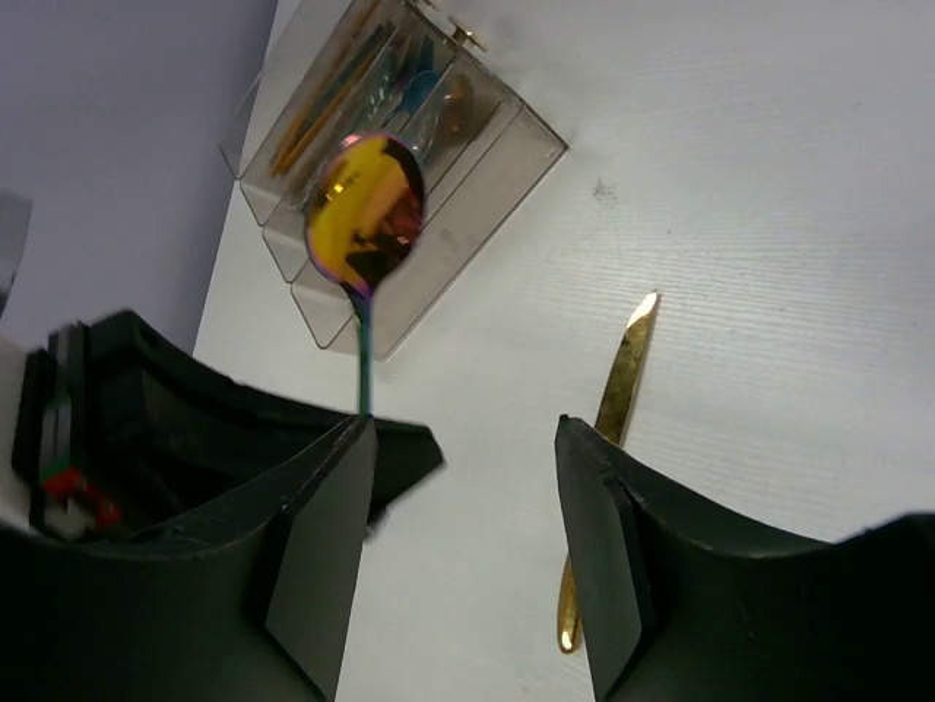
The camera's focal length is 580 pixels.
how far forward must the claw go to be level with the gold knife
Answer in centimetres.
Answer:
About 11.6 centimeters
The gripper needs to line up with the gold knife; what side-to-side move does that take? Answer in centimetres.
Answer:
9.0 centimeters right
